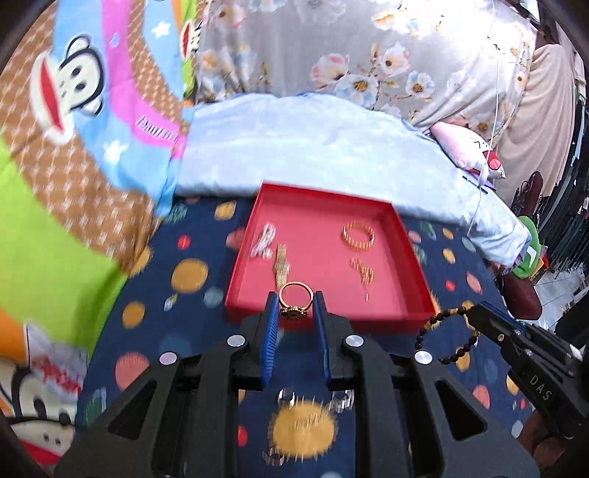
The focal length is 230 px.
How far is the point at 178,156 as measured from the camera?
40.6 centimetres

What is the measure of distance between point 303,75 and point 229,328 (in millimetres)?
1093

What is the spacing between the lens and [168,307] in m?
0.236

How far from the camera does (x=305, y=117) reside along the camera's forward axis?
799 millimetres

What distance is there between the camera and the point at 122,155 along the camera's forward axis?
1.019 feet

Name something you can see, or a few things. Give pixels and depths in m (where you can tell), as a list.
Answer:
- navy planet-print bedspread (191, 302): 0.250 m
- gold ring (295, 299)
- monkey-print blanket (74, 129)
- pale blue quilt (313, 147): 0.560 m
- gold strip (282, 267): 0.305 m
- gold bangle (358, 235)

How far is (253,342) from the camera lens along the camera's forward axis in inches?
2.98

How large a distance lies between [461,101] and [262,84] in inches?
41.11

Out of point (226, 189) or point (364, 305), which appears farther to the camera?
point (226, 189)

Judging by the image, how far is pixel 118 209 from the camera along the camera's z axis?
27.4 cm

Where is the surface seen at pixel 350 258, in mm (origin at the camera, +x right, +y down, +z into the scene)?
(86, 30, 339)

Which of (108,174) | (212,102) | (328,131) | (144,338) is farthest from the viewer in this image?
(212,102)

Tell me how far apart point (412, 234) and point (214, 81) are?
42.44 inches

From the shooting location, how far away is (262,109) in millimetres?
802

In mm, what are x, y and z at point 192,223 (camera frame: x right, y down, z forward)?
(-171, -26, 352)

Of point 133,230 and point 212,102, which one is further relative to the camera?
point 212,102

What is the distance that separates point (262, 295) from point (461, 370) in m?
0.301

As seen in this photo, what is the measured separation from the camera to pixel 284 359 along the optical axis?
0.215m
